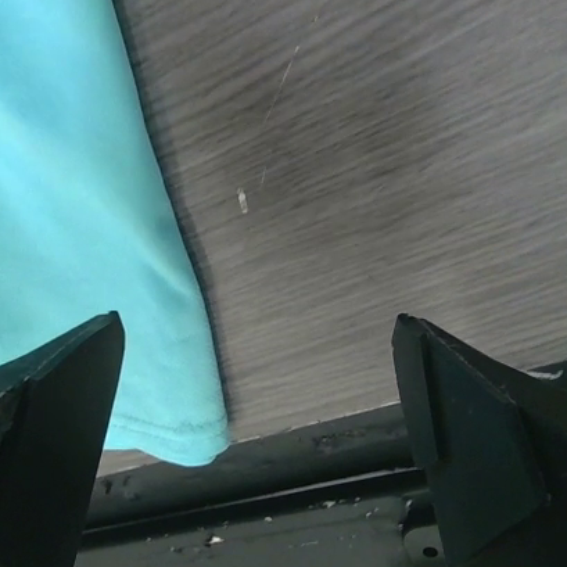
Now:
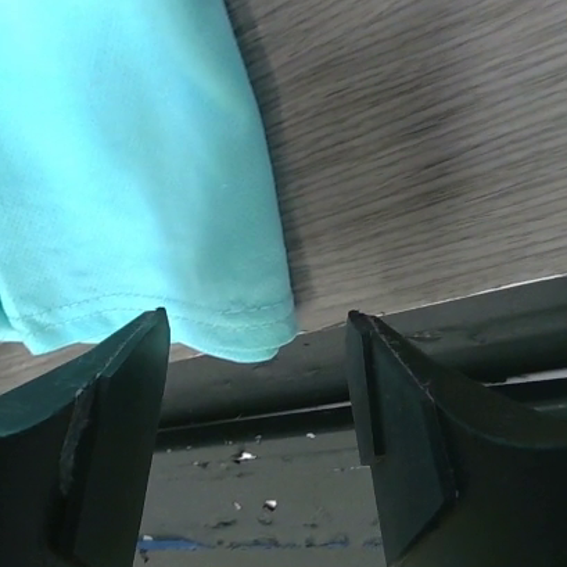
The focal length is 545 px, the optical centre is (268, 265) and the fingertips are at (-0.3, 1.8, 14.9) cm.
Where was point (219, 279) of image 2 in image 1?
[170, 405]
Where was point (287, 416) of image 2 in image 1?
[248, 503]
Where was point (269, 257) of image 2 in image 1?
[208, 388]
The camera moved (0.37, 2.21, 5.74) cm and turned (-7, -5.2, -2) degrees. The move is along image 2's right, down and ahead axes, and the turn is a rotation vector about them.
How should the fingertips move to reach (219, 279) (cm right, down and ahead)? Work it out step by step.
Same point in image 1: (170, 405)
Lens distortion: small
Corrected for the turn = (170, 405) rotated by (7, 5.2, 2) degrees = (219, 332)
Shift in y = 332 - 279 = 53 px
Pixels from centre = 332 - 265 = 67 px
Depth = (focal length × move down - pixels from centre × move ahead) / shift = (545 × 2.21 - 67 × 5.74) / 53 = (1204.45 - 384.58) / 53 = 819.87 / 53 = 15.5 cm
Right of the camera = (x - centre x) × depth / focal length = (219 - 268) × 15.5 / 545 = -1.4 cm
Down from the camera = (y - centre y) × depth / focal length = (279 - 265) × 15.5 / 545 = 0.4 cm
Offset = (right, down, depth) - fingertips = (-1.4, 0.4, 15.5) - (-0.3, 1.8, 14.9) = (-1.1, -1.4, 0.6) cm
Is that point where the fingertips would close? maybe
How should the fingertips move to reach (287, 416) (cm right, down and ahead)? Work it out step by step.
Same point in image 1: (248, 503)
Lens distortion: small, but the shift is too small to rely on once the turn is undone
Depth ≈ 21.1 cm
Right of the camera = (x - centre x) × depth / focal length = (287 - 268) × 21.1 / 545 = 0.7 cm
Down from the camera = (y - centre y) × depth / focal length = (416 - 265) × 21.1 / 545 = 5.8 cm
Offset = (right, down, depth) - fingertips = (0.7, 5.8, 21.1) - (-0.3, 1.8, 14.9) = (1.0, 4.0, 6.2) cm
Is that point where the fingertips would close? no
